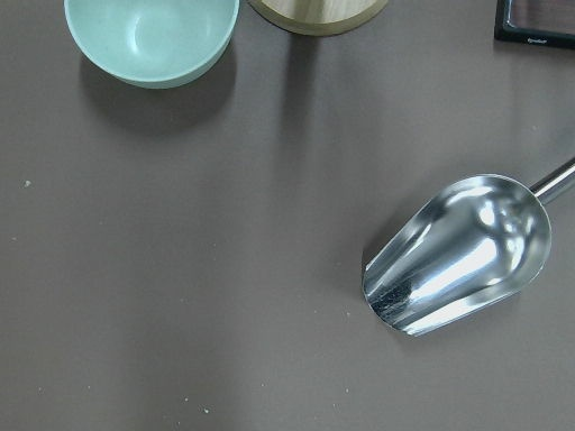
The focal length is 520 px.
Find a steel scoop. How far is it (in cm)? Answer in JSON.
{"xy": [461, 251], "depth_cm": 41.2}
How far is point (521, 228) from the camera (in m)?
0.41
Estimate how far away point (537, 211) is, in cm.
40.2
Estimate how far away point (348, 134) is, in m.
0.45
